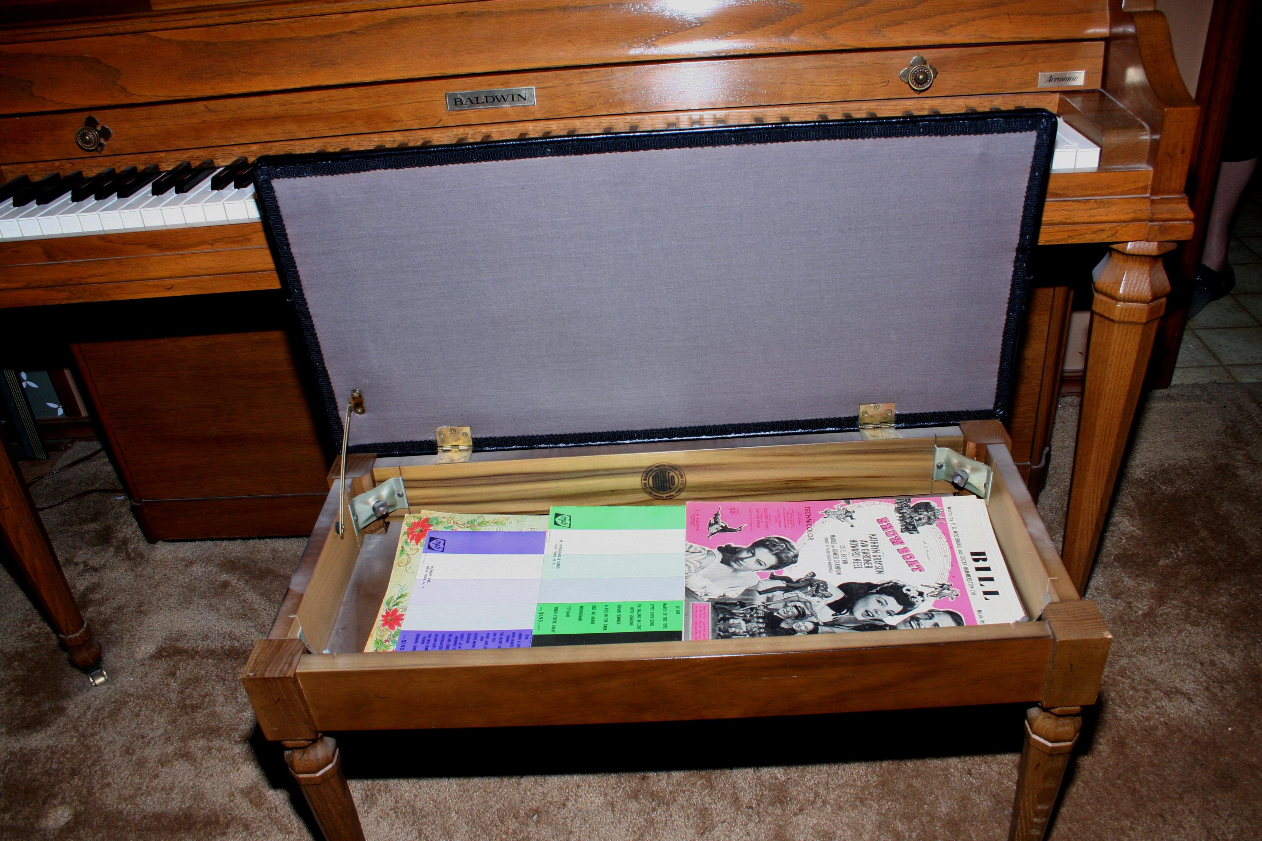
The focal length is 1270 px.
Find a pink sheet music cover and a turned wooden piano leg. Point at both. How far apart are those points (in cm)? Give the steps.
Pink sheet music cover: pixel (843, 568), depth ≈ 126.1 cm
Turned wooden piano leg: pixel (1111, 388), depth ≈ 136.9 cm
Gap across the image ≈ 35.6 cm
Depth gap = 136.9 - 126.1 = 10.8 cm
Straight-line distance = √(gap across the image² + depth gap²) = √(35.6² + 10.8²) = 37.2 cm
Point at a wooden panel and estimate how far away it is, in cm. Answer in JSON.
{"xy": [677, 677], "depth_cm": 108.4}
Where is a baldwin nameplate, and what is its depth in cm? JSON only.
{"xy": [490, 99], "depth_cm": 145.0}
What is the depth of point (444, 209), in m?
1.25
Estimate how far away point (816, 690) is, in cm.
109.1
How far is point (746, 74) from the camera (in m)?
1.44
